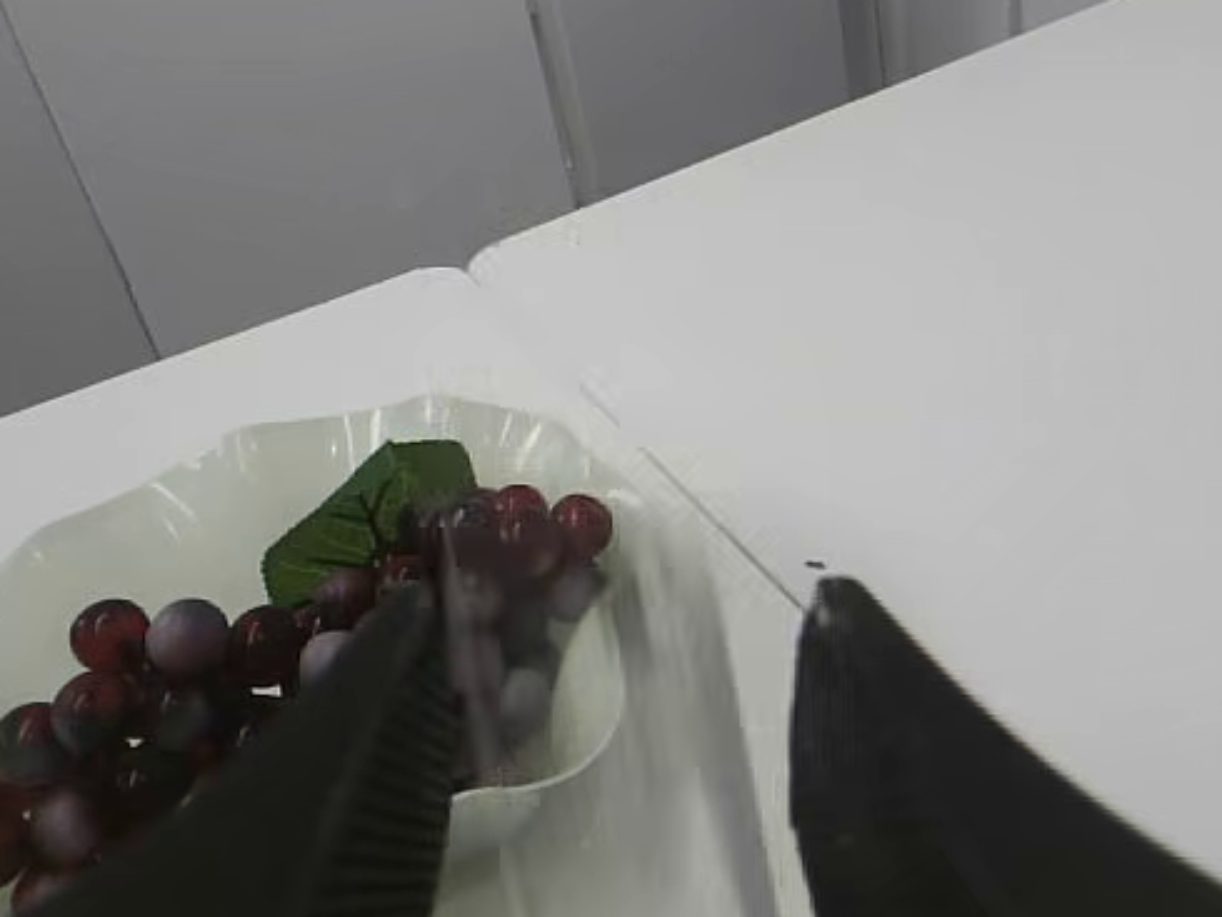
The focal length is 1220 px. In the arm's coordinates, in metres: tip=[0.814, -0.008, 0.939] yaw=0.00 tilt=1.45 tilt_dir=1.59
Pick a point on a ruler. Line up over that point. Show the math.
Ruler: at (620, 810)
Going straight down, the gripper lands: below the picture
Error right in the picture ≈ -0.022 m
Error up in the picture ≈ 0.125 m
Picture right, in the arm's axes = (cos(yaw), sin(yaw)) = (cos(0.00), sin(0.00)) = (1.000, 0.000)
Picture up, in the arm's axes = (-sin(yaw), cos(yaw)) = (0.000, 1.000)
Move = error right · picture right + error up · picture up = -0.022 · (1.000, 0.000) + 0.125 · (0.000, 1.000) = (-0.022, 0.125) m
Goal = tip + move = (0.814, -0.008) + (-0.022, 0.125) = (0.792, 0.117) m
Length of the move = √((-0.022)² + 0.125²) = 0.127 m
Lined up to begin with (within 0.02 m)? 0.127 ≥ 0.02, so no
